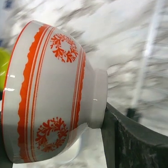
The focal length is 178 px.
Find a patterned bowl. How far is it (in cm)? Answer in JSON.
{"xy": [49, 94], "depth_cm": 9.7}
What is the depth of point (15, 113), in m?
0.093
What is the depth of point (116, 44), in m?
0.358
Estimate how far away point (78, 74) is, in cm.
10.8
